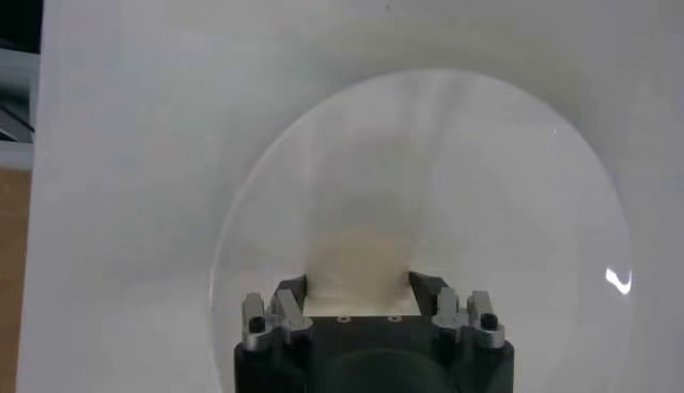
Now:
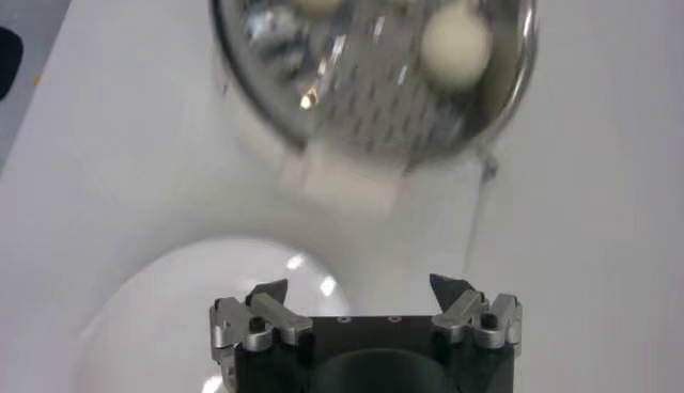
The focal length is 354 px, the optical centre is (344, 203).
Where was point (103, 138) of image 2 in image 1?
out of view
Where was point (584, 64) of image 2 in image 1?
out of view
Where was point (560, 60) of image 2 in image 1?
out of view
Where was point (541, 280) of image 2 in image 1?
out of view
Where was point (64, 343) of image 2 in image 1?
[191, 277]
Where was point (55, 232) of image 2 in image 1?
[138, 109]
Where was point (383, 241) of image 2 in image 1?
[636, 69]
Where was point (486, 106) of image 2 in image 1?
out of view
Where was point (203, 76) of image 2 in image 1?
out of view
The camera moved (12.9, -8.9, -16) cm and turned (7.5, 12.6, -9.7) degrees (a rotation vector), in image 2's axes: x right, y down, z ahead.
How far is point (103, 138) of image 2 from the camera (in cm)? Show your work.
In image 1: out of view, so can't triangulate
Depth by eye ~ 38.2 cm
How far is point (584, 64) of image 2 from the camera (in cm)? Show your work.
In image 1: out of view, so can't triangulate
Depth by eye ~ 50.5 cm
